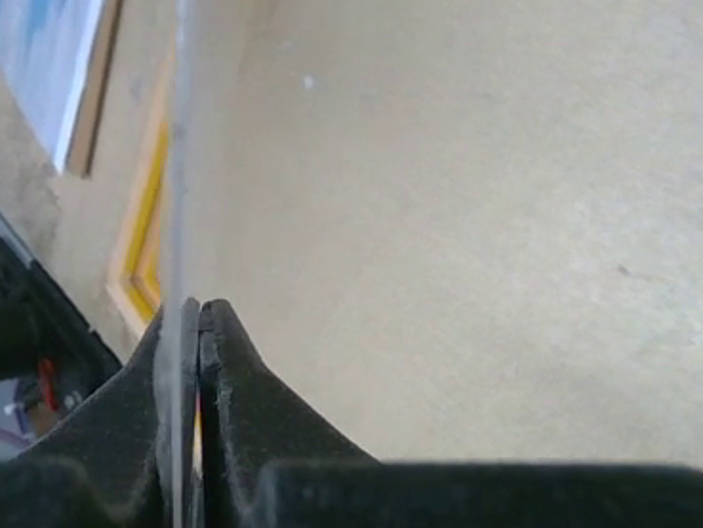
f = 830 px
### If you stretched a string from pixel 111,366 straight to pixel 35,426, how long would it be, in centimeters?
approx. 13.8 centimeters

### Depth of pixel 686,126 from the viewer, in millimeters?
approx. 242 millimeters

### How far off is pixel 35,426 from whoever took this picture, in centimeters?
approx. 62.3 centimeters

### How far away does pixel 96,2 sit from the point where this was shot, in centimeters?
approx. 46.8 centimeters

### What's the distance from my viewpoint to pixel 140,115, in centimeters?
approx. 46.2 centimeters

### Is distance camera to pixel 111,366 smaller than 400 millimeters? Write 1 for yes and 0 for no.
0

